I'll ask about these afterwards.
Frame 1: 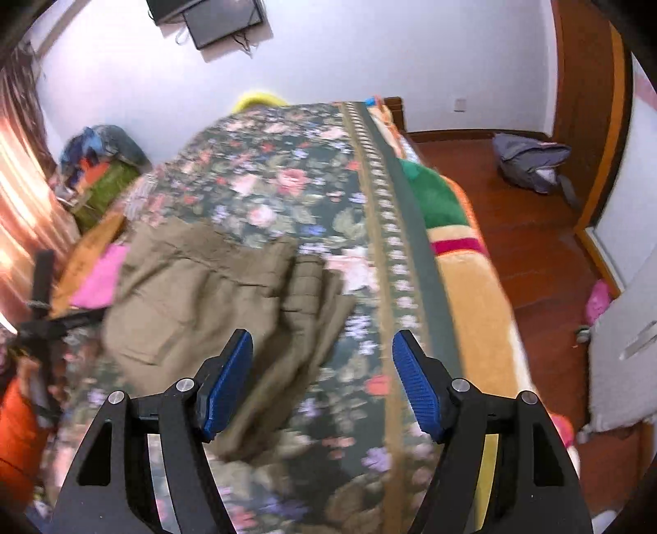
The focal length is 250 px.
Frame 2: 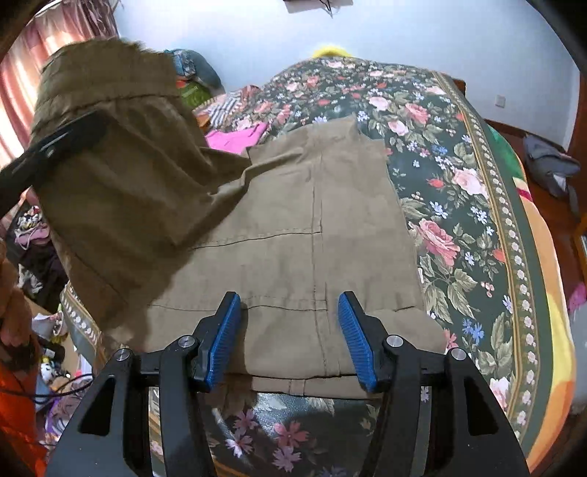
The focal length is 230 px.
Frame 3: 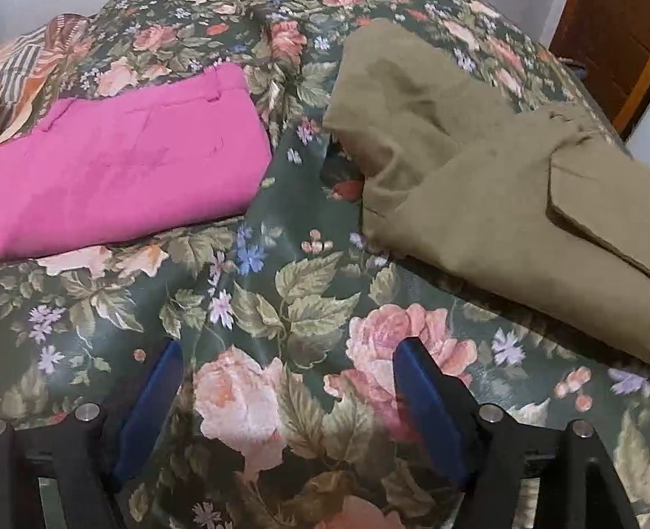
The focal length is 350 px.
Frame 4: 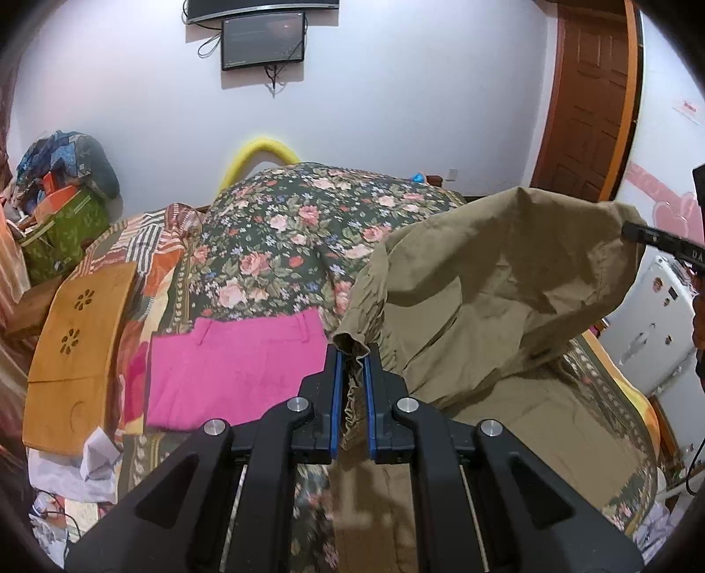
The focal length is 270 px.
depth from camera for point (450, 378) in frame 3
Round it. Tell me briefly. Close to 9 cm.
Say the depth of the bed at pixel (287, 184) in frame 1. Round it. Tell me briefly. Depth: 34 cm.
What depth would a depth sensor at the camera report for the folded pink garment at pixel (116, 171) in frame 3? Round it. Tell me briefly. Estimated at 19 cm.
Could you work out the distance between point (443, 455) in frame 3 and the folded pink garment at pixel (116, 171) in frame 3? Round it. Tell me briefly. 23 cm or so.
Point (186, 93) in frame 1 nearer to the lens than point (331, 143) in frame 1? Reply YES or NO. NO
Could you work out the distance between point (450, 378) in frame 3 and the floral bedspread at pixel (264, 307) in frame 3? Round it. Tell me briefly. It's about 8 cm.
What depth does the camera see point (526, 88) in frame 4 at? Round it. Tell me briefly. The depth is 135 cm.
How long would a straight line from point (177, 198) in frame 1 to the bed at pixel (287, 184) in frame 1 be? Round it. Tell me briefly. Around 22 cm.
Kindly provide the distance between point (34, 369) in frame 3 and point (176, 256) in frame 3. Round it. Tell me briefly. Straight line: 9 cm.
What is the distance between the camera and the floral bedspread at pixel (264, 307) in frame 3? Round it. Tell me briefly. About 14 cm from the camera.
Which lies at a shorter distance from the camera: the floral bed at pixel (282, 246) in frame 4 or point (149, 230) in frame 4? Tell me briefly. The closer one is the floral bed at pixel (282, 246) in frame 4.
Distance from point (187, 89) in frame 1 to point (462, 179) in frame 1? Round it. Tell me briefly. About 167 cm.
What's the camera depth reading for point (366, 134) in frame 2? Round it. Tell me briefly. Depth: 30 cm.
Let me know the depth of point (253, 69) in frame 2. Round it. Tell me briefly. 131 cm or so.
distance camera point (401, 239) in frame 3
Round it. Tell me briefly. The depth is 14 cm.
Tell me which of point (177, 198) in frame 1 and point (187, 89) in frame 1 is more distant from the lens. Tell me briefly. Point (187, 89) in frame 1 is the farther one.
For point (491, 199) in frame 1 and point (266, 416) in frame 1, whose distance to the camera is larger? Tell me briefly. Point (491, 199) in frame 1 is the more distant one.
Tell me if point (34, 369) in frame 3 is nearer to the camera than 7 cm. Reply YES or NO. NO
